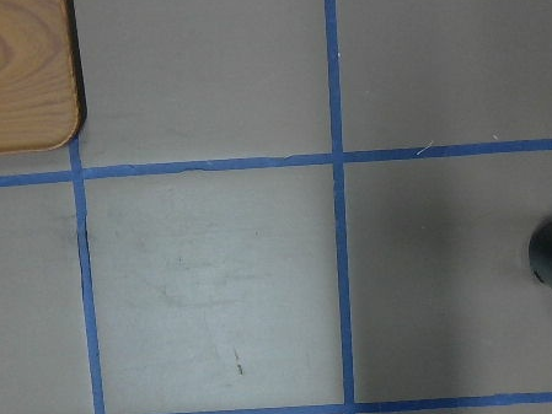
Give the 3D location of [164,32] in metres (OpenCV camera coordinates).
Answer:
(-0.100, -0.157, 0.525)

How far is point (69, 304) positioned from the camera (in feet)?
1.779

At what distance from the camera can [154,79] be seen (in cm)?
52.7

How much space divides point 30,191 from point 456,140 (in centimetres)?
39.6

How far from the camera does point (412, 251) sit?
52.2 cm

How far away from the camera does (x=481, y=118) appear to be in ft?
1.682

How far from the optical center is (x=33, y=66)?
1.741 feet

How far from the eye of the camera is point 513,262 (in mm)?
517

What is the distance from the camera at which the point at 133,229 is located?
0.535 meters

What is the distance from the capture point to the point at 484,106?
512 millimetres

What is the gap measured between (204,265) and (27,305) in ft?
0.568

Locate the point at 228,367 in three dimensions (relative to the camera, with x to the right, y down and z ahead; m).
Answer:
(-0.046, 0.153, 0.537)

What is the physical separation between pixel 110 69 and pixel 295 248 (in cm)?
23.5

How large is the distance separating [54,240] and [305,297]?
0.241 meters

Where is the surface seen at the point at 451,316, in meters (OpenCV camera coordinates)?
(0.165, 0.103, 0.523)

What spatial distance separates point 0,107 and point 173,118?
0.158 metres

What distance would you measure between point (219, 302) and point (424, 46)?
0.986 ft

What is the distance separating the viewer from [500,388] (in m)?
0.523
